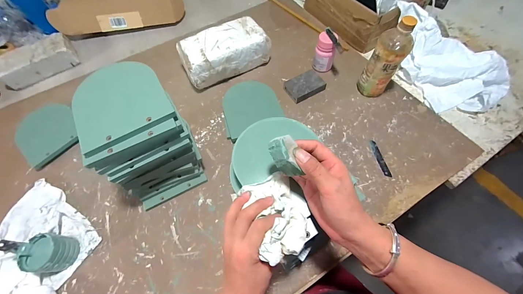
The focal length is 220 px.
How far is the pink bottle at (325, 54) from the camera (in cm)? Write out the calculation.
Opposite edges: (325, 32), (318, 72)
Actual size ≈ 11.7 cm
Size in the image = √((325 − 318)² + (72 − 32)²) = 41 px
Distance from the camera = focal length × actual size ÷ size in the image = 220 × 11.7 ÷ 41 = 62.8 cm
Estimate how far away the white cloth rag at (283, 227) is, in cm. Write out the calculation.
Opposite edges: (270, 176), (298, 255)
Actual size ≈ 11.3 cm
Size in the image = √((298 − 270)² + (255 − 176)²) = 84 px
Distance from the camera = focal length × actual size ÷ size in the image = 220 × 11.3 ÷ 84 = 29.6 cm
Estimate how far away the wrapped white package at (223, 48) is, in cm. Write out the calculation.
Opposite edges: (183, 68), (267, 34)
Actual size ≈ 26.3 cm
Size in the image = √((267 − 183)² + (68 − 34)²) = 91 px
Distance from the camera = focal length × actual size ÷ size in the image = 220 × 26.3 ÷ 91 = 63.6 cm
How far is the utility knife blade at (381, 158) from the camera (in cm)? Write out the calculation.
Opposite edges: (370, 140), (388, 177)
Actual size ≈ 9.8 cm
Size in the image = √((388 − 370)² + (177 − 140)²) = 41 px
Distance from the camera = focal length × actual size ÷ size in the image = 220 × 9.8 ÷ 41 = 52.6 cm
